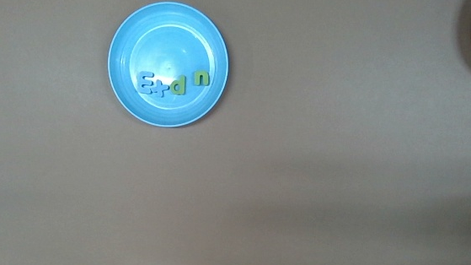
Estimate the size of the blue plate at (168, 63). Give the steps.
Real size ≈ 19.8 cm
Opposite edges: (168, 2), (168, 126)
Apparent size = 126 − 2 = 124 px
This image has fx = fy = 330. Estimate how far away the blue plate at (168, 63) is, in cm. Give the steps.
Distance = focal length × real size / apparent size = 330 × 19.8 / 124 = 52.7 cm
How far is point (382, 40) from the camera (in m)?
0.544
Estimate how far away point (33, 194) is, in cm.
60.6
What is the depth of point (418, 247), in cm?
60.0
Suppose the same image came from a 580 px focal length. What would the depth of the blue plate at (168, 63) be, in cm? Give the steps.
Distance = focal length × real size / apparent size = 580 × 19.8 / 124 = 92.6 cm
